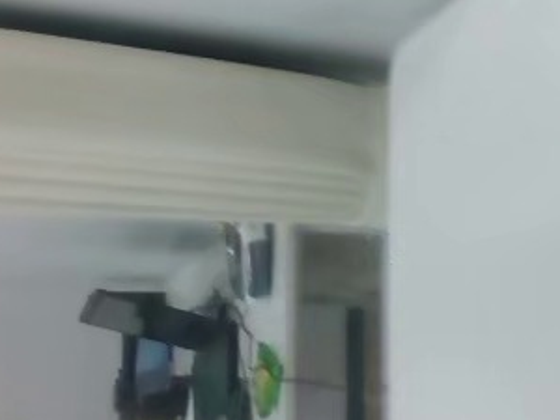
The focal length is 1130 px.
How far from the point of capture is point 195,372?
2.409m

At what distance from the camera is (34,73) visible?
100.9 centimetres

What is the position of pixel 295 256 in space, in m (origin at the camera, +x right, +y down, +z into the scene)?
(0.025, 0.075, 1.807)

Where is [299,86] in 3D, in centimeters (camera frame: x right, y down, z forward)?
(1.9, -11.9, 109.5)

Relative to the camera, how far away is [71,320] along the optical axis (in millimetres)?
3277

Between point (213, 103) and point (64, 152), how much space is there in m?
0.144

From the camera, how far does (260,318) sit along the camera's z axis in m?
1.935

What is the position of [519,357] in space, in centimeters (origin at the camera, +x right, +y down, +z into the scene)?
(15.8, 9.7, 74.1)

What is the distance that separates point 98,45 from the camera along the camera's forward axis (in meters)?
1.037

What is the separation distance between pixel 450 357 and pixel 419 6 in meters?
0.329

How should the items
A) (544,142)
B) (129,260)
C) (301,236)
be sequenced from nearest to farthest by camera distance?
1. (544,142)
2. (301,236)
3. (129,260)

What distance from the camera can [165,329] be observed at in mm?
2482

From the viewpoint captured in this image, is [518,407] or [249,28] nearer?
[518,407]

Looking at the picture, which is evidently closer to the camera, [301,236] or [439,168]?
[439,168]

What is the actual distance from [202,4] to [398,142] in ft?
0.698

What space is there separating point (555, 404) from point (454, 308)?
0.160 metres

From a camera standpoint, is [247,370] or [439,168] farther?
[247,370]

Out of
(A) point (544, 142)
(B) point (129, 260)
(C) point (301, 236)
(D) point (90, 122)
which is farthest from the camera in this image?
(B) point (129, 260)

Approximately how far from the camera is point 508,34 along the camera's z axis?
781mm

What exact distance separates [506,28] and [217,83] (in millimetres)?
356

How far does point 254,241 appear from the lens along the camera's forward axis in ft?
6.142

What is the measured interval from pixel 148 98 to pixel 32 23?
0.131m

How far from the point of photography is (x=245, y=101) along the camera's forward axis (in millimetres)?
1074
